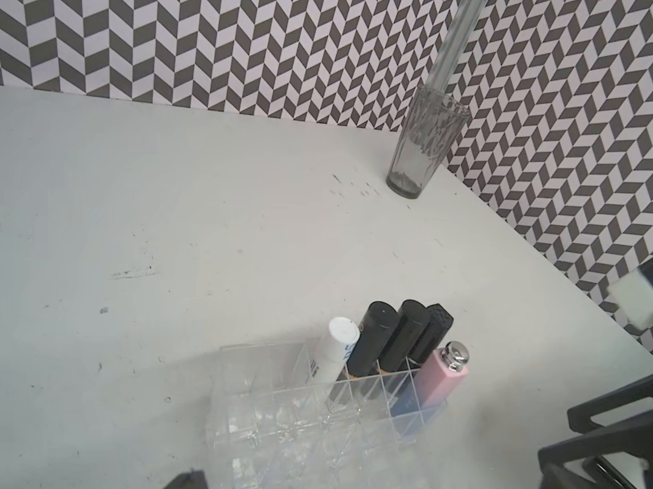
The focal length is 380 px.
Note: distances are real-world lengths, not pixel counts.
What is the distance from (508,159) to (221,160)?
0.528 metres

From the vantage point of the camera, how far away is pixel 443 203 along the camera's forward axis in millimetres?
656

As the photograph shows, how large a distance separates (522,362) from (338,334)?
295 millimetres

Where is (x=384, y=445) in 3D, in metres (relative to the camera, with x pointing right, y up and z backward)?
(0.044, -0.142, -0.281)

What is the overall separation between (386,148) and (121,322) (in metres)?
0.584

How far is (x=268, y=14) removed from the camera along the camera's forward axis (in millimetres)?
572

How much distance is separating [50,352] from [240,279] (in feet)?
0.481

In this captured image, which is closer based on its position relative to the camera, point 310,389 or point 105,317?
point 310,389

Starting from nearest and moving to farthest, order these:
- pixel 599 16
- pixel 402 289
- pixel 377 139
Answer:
1. pixel 402 289
2. pixel 599 16
3. pixel 377 139

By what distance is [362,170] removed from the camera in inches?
25.38

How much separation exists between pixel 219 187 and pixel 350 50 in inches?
14.43

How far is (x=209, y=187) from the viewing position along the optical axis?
457mm

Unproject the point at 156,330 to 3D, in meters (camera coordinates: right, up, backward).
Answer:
(-0.125, -0.062, -0.297)

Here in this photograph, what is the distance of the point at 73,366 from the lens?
25.9 centimetres

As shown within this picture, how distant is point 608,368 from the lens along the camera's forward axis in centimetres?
45.9

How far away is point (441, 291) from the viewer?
18.04 inches

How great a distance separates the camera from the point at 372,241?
48.8 cm

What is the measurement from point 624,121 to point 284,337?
1.997 feet

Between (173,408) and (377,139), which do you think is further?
(377,139)

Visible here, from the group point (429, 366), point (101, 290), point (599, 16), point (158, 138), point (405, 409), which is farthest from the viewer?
point (599, 16)

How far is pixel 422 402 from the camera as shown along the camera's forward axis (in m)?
0.262

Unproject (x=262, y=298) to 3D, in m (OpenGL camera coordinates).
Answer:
(-0.055, -0.048, -0.354)

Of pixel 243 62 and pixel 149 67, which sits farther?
pixel 243 62
